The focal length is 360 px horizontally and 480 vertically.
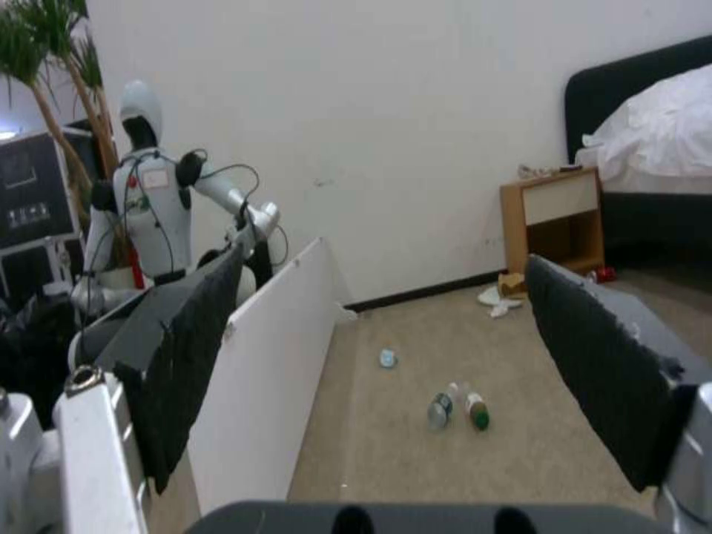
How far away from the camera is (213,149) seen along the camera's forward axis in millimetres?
2260

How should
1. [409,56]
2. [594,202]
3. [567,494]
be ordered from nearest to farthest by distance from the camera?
[567,494] < [594,202] < [409,56]

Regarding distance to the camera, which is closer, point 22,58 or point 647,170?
point 647,170

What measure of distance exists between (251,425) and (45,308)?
6.452ft

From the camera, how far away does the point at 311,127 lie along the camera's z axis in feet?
7.258

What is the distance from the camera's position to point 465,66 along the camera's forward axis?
2108mm

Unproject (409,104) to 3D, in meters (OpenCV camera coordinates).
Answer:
(0.317, -0.720, 2.157)

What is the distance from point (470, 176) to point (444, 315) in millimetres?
694

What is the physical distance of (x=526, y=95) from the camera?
2.110m

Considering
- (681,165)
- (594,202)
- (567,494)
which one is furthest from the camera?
(594,202)

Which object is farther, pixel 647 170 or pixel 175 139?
pixel 175 139

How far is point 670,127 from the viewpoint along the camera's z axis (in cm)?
144.7

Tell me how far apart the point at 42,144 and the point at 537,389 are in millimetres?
3422

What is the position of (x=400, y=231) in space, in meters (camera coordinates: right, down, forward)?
(0.280, -0.157, 2.253)

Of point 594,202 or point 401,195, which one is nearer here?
point 594,202

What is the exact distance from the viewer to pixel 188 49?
2206 mm

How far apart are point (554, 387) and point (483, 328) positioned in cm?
51.8

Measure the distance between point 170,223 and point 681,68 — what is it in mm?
2714

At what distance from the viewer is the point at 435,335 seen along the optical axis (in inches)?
68.14

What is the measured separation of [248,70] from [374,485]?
1.950 metres

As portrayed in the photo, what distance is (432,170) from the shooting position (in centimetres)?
219.7

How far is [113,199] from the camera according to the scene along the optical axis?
4.874 ft

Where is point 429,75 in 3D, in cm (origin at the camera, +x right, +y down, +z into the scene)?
(43.5, -83.9, 212.7)
